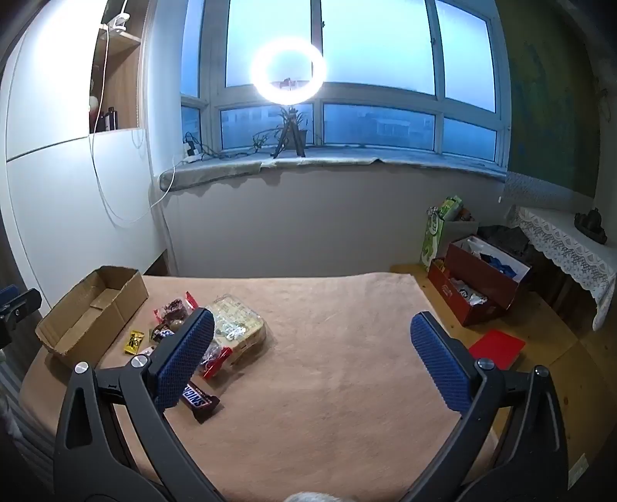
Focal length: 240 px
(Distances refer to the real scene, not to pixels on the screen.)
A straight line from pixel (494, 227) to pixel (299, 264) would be 0.90 metres long.
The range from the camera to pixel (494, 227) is 0.84 metres.
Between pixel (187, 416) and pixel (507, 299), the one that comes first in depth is pixel (187, 416).
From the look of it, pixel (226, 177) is 0.80 metres from the camera.
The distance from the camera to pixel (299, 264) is 0.95 metres.
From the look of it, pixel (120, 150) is 0.55 metres from the camera.
